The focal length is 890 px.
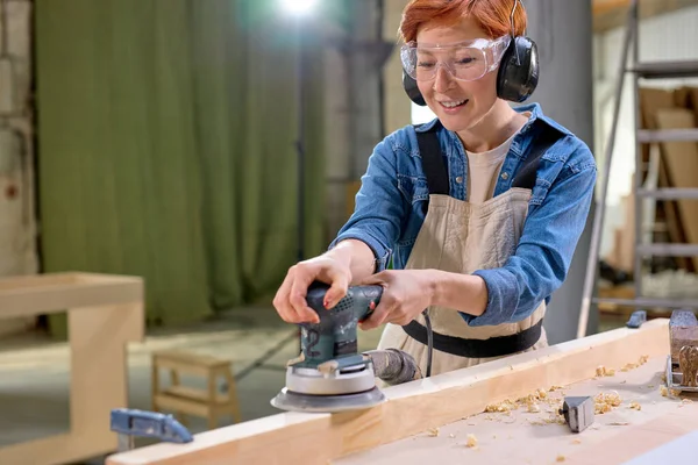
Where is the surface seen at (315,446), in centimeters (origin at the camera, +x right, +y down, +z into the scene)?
(-5, 30, 125)

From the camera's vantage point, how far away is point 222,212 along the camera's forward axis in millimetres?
8250

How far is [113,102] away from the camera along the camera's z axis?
23.6 feet

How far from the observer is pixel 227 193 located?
827cm

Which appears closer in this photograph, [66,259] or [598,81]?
[66,259]

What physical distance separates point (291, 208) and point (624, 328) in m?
7.04

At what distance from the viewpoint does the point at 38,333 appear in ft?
23.4

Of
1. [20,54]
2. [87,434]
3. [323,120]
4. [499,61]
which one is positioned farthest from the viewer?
[323,120]

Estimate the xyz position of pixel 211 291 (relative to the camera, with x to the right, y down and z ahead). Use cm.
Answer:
(-129, 55, 832)

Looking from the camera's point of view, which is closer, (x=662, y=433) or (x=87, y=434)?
(x=662, y=433)

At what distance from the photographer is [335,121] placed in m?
9.12

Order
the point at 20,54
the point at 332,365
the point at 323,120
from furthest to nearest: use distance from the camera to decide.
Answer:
the point at 323,120 > the point at 20,54 > the point at 332,365

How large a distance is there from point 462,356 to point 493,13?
0.68 meters

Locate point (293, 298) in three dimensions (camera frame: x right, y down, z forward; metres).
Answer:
(-0.08, 0.10, 1.30)

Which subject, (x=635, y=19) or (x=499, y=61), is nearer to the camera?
(x=499, y=61)

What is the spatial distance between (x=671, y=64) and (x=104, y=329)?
3.11 m

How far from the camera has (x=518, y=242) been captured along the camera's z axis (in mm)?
1753

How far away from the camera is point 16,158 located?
691cm

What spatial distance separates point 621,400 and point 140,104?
6.34m

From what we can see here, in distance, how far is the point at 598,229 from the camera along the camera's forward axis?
13.7 ft

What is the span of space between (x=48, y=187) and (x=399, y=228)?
18.8ft

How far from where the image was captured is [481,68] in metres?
1.67

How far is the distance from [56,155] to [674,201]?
4714 millimetres
